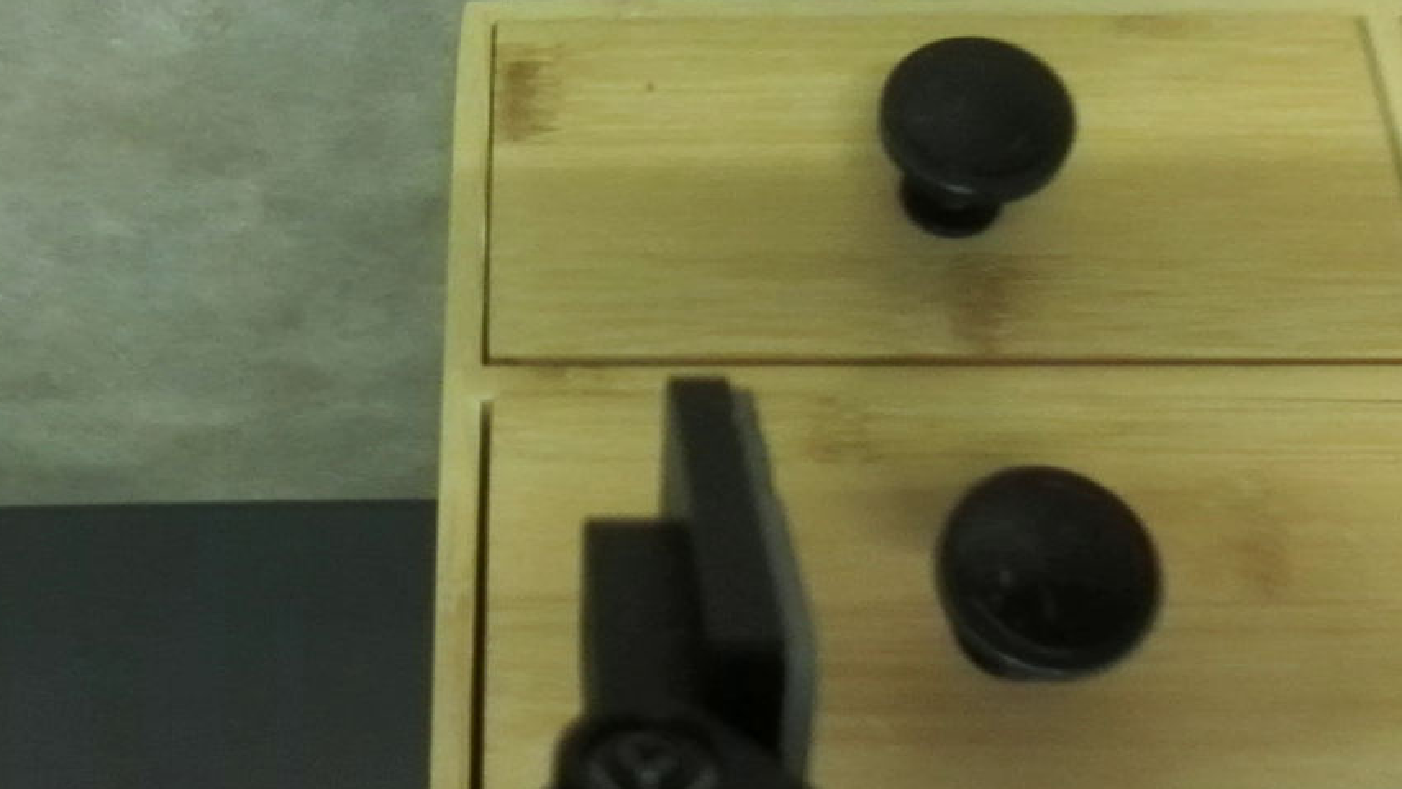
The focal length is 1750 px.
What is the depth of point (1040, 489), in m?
0.216
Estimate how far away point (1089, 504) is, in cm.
21.7
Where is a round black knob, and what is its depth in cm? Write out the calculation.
Location: (978, 120)
Edges: (888, 158), (1071, 100)
Span in the image = √((1071 - 888)² + (158 - 100)²) = 192 px
Real span ≈ 2.8 cm
Depth = focal length × real span / span in the image = 1750 × 2.8 / 192 = 25.5 cm
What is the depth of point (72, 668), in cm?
54.2
